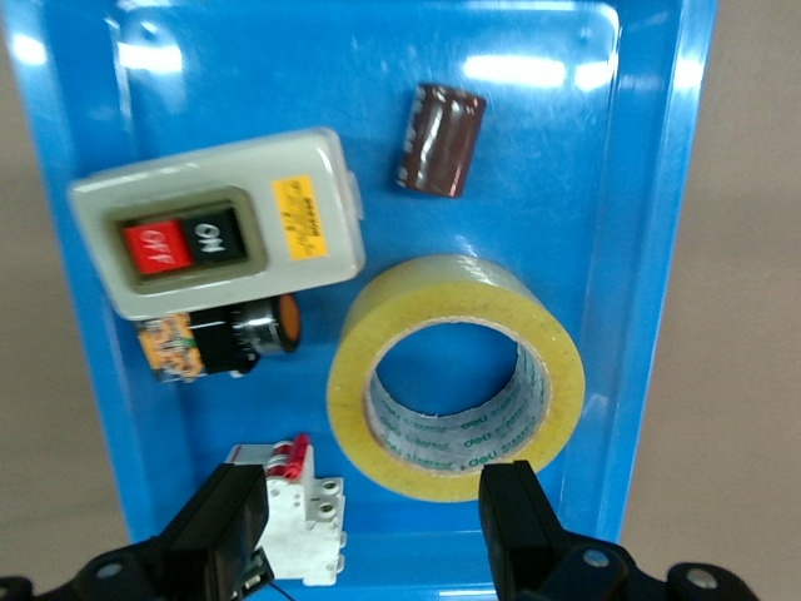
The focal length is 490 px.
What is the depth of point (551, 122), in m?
0.219
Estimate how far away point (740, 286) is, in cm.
25.1
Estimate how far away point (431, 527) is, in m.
0.295
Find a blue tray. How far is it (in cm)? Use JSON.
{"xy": [189, 74], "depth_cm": 20.7}
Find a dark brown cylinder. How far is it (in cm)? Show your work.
Position in the image: (442, 137)
Edges: (427, 193), (453, 88)
Apparent span = √((453 - 427)² + (193 - 88)²) = 108 px
Real span ≈ 4.2 cm
Distance from the camera = focal length · real span / apparent span = 490 · 4.2 / 108 = 19.1 cm
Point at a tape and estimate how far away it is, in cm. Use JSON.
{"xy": [439, 291], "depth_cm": 19.5}
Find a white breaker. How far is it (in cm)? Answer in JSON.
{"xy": [301, 526], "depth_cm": 24.7}
